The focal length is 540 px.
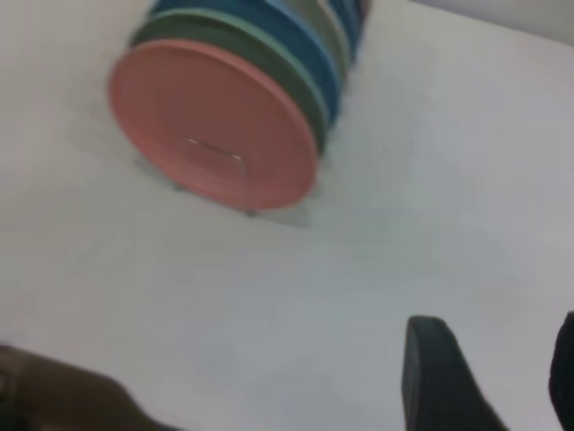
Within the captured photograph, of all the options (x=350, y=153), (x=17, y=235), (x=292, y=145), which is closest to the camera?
(x=292, y=145)

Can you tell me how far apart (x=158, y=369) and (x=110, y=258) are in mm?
122

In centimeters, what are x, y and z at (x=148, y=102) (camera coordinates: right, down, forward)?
(-12.2, -10.7, 50.0)

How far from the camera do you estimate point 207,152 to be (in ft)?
1.764

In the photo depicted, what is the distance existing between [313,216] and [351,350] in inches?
5.70

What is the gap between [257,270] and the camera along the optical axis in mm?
546

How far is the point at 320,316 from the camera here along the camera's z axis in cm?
53.0

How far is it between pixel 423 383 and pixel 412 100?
0.605m

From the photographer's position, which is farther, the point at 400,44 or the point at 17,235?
the point at 400,44

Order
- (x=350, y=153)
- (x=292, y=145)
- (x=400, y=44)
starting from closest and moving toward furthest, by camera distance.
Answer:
(x=292, y=145) → (x=350, y=153) → (x=400, y=44)

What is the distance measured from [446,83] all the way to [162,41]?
1.286 feet

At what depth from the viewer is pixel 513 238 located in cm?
58.6

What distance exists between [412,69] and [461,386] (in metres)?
0.642

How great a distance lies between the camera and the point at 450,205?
59.9cm

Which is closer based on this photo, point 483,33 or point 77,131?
point 77,131

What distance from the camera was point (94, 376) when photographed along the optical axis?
491mm

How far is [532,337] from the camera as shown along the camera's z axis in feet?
1.761

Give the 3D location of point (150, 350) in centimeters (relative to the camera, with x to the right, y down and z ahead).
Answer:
(-12.1, 12.0, 50.3)

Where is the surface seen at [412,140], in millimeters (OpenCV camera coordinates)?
(151, -92, 634)

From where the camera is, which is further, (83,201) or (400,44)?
(400,44)

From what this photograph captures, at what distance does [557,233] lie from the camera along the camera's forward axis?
23.33 inches

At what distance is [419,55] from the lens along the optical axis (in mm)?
696

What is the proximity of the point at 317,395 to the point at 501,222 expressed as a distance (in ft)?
0.905
